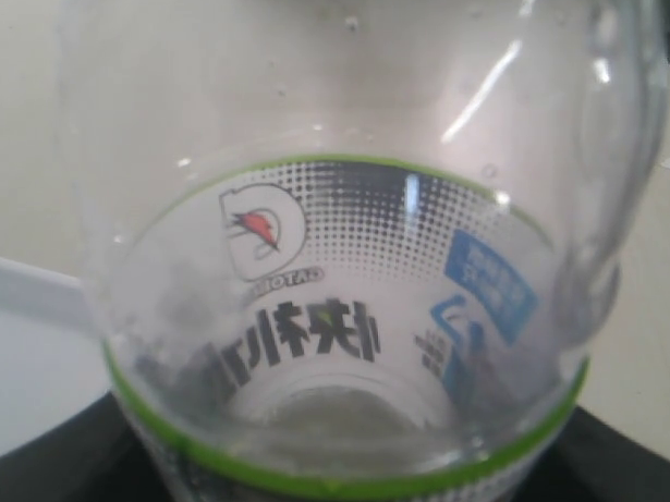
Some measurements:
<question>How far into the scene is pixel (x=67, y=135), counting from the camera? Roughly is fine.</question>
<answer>31 centimeters</answer>
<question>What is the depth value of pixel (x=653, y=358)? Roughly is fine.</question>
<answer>23 centimeters</answer>
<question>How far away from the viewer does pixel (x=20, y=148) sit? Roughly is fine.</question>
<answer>30 centimeters</answer>
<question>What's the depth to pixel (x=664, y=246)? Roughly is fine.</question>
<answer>28 centimeters</answer>
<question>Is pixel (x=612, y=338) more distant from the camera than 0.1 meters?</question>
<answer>Yes</answer>
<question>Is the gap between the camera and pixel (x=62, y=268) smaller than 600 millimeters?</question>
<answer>Yes</answer>
